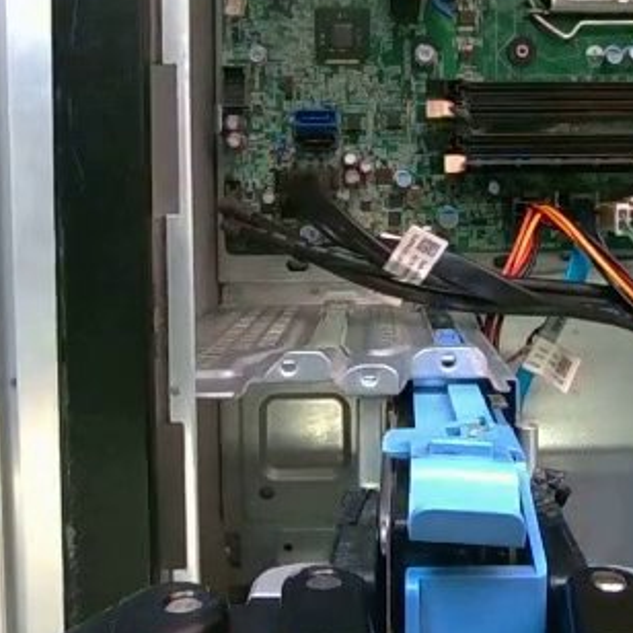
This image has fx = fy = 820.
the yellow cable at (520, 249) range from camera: 28.6 centimetres
